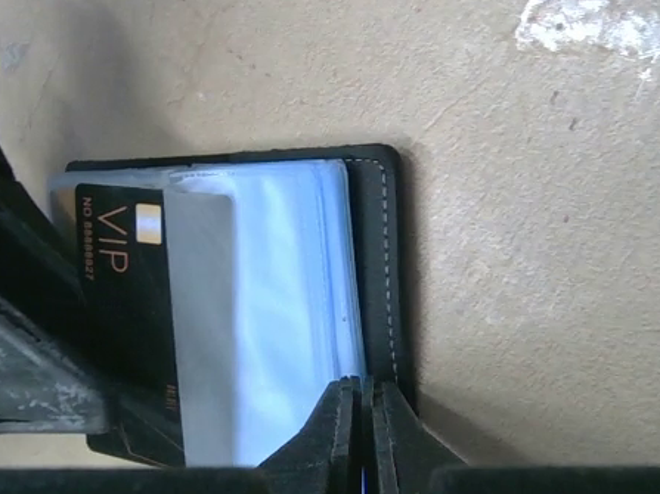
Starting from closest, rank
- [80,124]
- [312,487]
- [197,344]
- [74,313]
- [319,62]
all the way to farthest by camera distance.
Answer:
[312,487] → [319,62] → [197,344] → [74,313] → [80,124]

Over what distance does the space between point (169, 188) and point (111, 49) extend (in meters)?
0.073

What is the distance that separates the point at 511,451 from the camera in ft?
0.446

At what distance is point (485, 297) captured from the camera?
0.136m

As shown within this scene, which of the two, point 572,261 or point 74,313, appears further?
point 74,313

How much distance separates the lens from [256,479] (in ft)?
0.114

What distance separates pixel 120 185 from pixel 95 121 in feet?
0.171

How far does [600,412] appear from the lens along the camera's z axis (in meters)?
0.121

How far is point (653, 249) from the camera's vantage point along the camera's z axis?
11.2 centimetres

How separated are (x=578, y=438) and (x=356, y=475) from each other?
62 millimetres

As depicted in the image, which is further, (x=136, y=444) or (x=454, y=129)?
(x=136, y=444)

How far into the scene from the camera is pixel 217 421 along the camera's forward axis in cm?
18.5

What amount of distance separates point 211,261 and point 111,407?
1.94 inches

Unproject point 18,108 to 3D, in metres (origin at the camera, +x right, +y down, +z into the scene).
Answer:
(-0.132, -0.059, 0.280)

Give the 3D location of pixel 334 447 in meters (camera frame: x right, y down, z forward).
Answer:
(0.001, 0.030, 0.096)

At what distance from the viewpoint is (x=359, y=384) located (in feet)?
0.456

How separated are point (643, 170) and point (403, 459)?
6.7cm

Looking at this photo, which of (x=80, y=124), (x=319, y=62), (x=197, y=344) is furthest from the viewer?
(x=80, y=124)

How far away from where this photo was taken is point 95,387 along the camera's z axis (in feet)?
0.582

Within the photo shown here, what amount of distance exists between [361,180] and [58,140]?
16.1cm

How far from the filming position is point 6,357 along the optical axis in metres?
0.177

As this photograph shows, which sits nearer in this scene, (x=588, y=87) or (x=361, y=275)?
(x=588, y=87)

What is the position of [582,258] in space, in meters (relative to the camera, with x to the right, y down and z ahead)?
(0.049, 0.002, 0.121)
